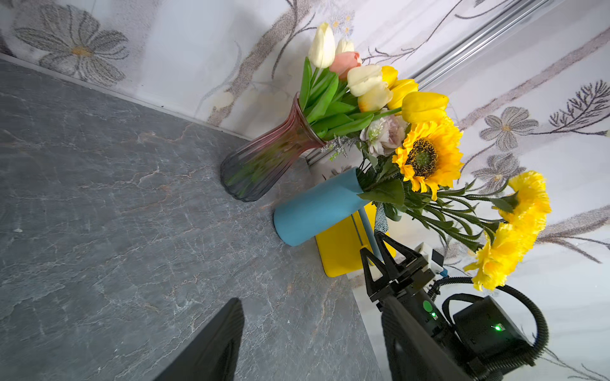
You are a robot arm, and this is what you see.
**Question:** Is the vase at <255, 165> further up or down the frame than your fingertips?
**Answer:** up

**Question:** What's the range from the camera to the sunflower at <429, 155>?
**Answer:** 27.3 cm

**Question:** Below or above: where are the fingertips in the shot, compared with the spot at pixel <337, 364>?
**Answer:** above

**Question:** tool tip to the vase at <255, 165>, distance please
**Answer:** 31.0 cm

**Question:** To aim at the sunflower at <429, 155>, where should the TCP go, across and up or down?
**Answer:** right by 15.2 cm / up by 0.0 cm

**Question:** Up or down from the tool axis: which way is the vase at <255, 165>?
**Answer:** down

